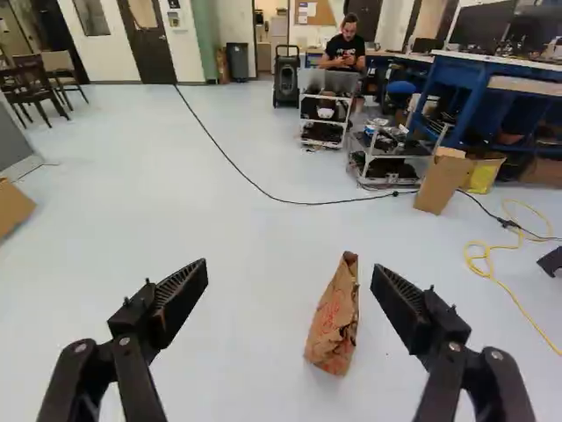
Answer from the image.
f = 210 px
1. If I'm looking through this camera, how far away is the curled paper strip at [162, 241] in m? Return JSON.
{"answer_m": null}
